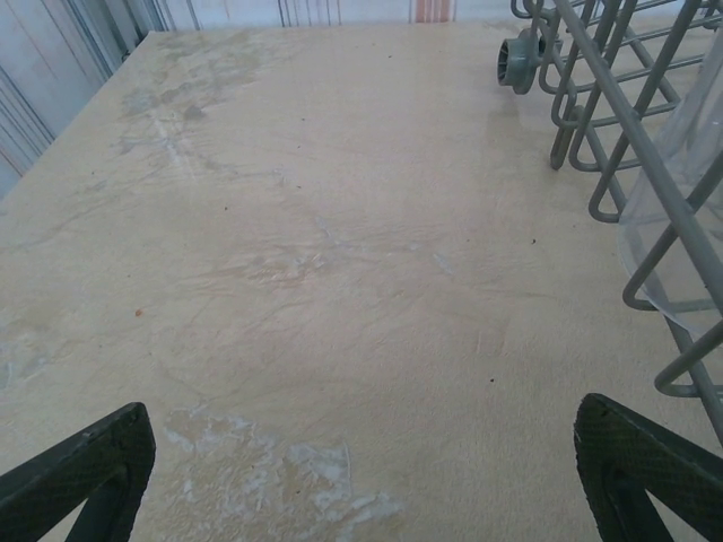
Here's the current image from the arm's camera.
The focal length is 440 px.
Q1. Tell me the distance between the spot at pixel x=124, y=359 and the spot at pixel x=476, y=211.
A) 10.9 cm B) 28.6 cm C) 17.7 cm D) 46.3 cm
A1. C

Q2. Find the depth of the spot at pixel x=476, y=211.
A) 22.4 cm B) 11.2 cm C) 5.6 cm D) 44.8 cm
A2. A

Q3. please estimate depth for the spot at pixel x=44, y=364
A) 18.7 cm B) 40.3 cm
A3. A

Q4. How much distance separates the camera from the spot at pixel x=607, y=403?
A) 8.5 cm B) 5.3 cm
A4. A

Q5. How far are the spot at pixel x=607, y=403 and the spot at pixel x=562, y=309 from each other?
A) 19.3 cm B) 5.9 cm C) 10.7 cm
A5. C

